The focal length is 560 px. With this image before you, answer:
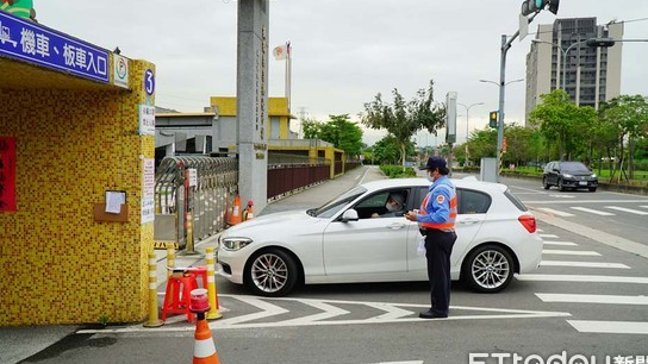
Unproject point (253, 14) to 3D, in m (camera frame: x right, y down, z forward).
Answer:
(-1.98, -4.67, 15.82)

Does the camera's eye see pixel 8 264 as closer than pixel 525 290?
Yes

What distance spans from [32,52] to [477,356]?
15.0 ft

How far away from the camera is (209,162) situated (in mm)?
12972

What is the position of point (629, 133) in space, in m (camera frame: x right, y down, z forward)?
(17.81, -2.81, 32.78)

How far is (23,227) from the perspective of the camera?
613 centimetres

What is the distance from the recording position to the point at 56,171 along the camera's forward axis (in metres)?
6.12

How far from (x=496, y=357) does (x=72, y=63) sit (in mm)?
4632

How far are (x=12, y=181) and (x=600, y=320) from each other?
6.66 m

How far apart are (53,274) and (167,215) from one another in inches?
182

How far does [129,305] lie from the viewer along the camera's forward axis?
245 inches

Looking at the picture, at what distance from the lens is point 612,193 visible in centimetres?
3026

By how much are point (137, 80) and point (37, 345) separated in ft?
9.48

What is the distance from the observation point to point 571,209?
20.6 m

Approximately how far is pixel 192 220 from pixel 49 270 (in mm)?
5083

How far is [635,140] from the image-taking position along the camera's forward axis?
33273 mm

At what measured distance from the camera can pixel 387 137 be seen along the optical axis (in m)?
44.2

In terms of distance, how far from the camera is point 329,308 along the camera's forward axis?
22.2 ft

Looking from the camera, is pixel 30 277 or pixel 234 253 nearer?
pixel 30 277

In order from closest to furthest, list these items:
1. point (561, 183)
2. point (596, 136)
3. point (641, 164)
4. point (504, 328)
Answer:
point (504, 328) → point (561, 183) → point (596, 136) → point (641, 164)

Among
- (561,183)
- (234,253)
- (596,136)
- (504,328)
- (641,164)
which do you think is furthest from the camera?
(641,164)

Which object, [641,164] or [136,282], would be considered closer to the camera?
[136,282]

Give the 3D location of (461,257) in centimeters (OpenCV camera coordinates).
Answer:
(183, 101, 749)
